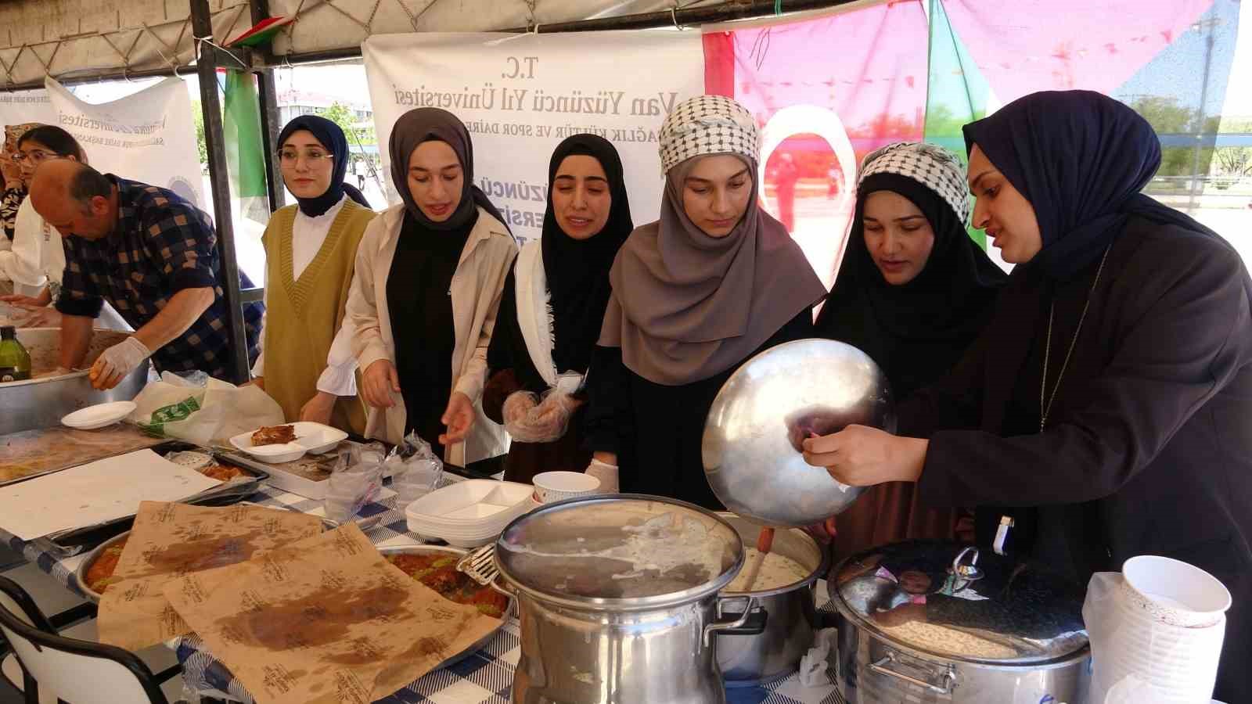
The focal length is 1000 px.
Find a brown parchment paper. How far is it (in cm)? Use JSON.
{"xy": [181, 556], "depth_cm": 203.1}
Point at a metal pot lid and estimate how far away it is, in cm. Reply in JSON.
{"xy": [961, 604], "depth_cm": 143.1}
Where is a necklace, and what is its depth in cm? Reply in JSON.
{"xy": [1070, 352], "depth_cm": 174.0}
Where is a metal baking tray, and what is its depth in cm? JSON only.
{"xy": [123, 525], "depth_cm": 221.4}
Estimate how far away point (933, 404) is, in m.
1.978
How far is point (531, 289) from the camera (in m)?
2.823
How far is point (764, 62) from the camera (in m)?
3.282
